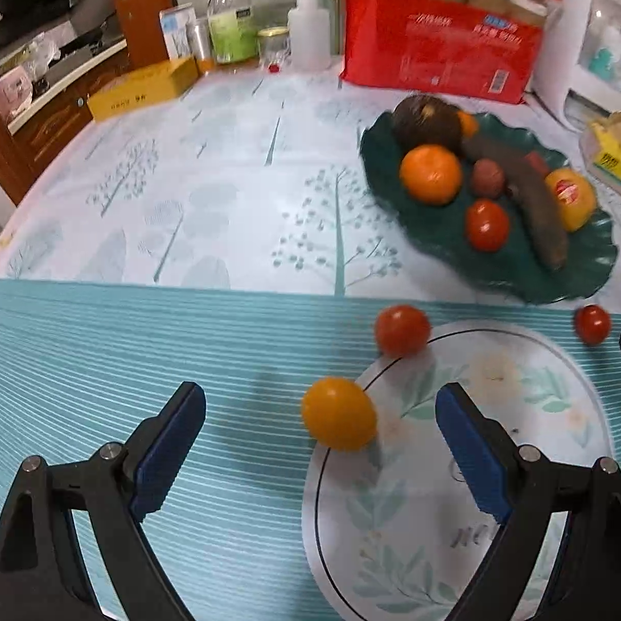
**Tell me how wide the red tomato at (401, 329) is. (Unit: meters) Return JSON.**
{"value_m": 0.030}

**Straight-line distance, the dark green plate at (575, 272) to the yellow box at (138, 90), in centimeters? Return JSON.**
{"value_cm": 58.5}

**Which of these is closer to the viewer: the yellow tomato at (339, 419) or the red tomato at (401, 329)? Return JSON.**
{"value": "yellow tomato"}

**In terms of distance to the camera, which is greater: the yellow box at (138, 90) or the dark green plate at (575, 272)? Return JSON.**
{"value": "yellow box"}

